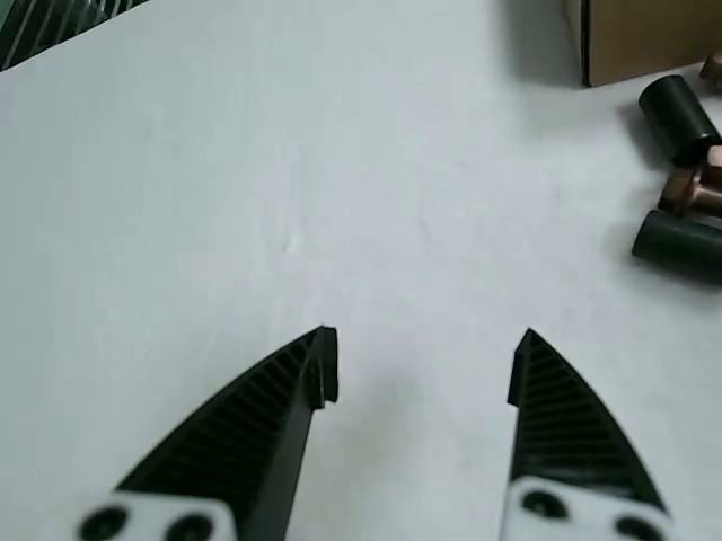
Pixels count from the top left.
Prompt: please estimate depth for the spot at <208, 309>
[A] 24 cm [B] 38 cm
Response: A

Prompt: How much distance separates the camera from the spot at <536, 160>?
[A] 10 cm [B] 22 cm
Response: B

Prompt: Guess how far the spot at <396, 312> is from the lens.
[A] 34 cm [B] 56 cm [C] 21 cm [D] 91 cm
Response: C

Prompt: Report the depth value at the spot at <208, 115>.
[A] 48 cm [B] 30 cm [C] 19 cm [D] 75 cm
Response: B

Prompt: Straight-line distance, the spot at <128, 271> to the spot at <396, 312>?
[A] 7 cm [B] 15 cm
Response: B

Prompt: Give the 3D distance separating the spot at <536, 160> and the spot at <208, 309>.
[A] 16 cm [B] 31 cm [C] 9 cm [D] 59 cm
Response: A

